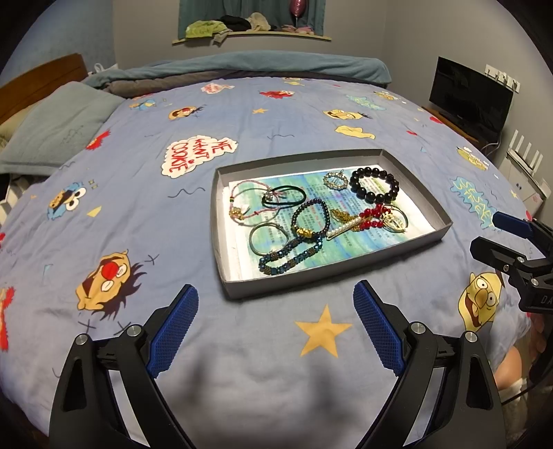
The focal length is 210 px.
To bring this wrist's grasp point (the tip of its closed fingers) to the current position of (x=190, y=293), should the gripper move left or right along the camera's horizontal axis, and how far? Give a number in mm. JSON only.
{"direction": "left", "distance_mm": 46}

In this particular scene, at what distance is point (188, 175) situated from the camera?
0.328 metres

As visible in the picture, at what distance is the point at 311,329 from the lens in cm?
17.9

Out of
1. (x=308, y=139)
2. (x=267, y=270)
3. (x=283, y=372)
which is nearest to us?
(x=283, y=372)

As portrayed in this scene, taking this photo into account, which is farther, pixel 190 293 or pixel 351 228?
pixel 351 228

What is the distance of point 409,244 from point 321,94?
728 millimetres

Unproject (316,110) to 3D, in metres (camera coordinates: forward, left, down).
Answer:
(0.555, -0.119, -0.350)

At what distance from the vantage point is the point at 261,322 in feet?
0.595

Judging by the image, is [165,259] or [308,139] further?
[308,139]

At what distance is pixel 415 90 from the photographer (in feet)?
4.428

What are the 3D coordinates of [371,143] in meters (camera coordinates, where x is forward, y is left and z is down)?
(0.416, -0.213, -0.190)

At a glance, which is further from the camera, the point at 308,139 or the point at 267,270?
the point at 308,139

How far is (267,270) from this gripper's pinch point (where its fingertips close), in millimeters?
83

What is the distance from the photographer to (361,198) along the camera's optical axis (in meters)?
0.295

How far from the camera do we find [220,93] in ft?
2.233

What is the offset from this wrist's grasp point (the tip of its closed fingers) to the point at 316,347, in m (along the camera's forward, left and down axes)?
(0.038, -0.036, 0.073)

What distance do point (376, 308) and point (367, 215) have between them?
7.97 inches

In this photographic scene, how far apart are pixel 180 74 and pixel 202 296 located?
1125 mm

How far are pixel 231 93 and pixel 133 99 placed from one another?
1.828 ft

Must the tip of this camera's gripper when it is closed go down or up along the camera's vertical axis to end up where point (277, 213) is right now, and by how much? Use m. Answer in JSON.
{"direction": "up", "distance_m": 0.054}

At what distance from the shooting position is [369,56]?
66.82 inches

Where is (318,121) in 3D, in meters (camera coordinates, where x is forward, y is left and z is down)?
(0.486, -0.108, -0.271)

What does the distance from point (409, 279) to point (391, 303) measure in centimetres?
4.1

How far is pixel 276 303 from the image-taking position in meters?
0.192

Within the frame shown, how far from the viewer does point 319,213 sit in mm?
272

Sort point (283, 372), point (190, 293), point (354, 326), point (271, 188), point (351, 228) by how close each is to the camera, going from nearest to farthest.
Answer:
point (190, 293) → point (283, 372) → point (354, 326) → point (351, 228) → point (271, 188)

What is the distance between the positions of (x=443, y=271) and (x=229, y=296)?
0.842 feet
